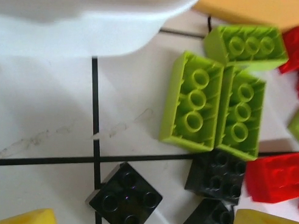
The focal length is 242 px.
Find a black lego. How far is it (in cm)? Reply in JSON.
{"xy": [127, 200], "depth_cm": 13.4}
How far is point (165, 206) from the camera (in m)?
0.162
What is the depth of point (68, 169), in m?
0.146
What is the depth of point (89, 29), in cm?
11.4
